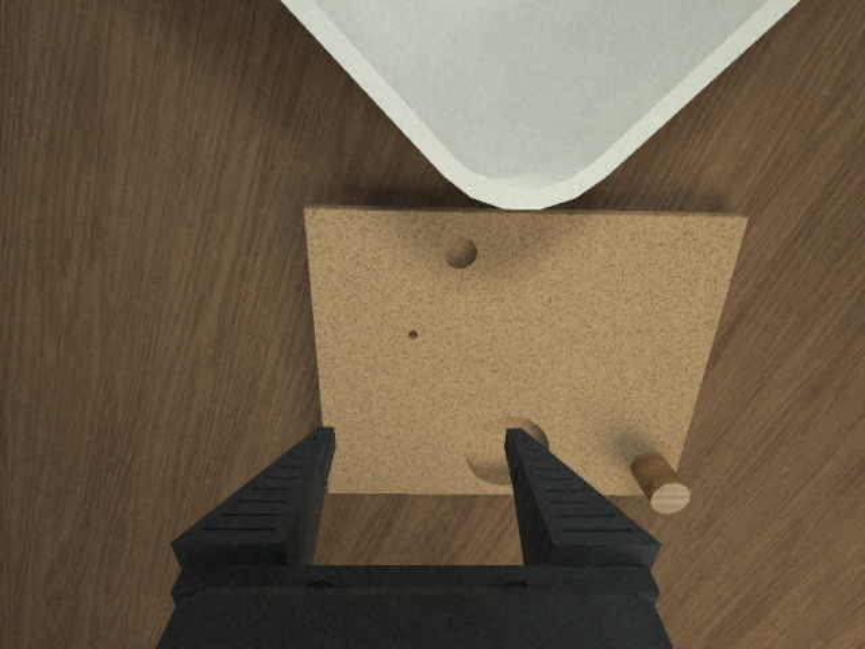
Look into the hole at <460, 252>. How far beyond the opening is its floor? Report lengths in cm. 0.3 cm.
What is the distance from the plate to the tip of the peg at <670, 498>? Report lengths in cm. 2.3 cm.
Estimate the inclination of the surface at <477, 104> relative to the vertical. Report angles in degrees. 90 degrees.
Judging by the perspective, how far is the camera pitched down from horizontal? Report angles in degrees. 68 degrees.
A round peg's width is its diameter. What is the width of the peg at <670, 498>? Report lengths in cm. 1.9 cm.
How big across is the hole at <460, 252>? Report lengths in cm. 1.4 cm.
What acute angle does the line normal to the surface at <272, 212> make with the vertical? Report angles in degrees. 0 degrees.
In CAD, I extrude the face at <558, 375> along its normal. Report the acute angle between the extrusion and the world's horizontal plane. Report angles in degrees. 90 degrees.
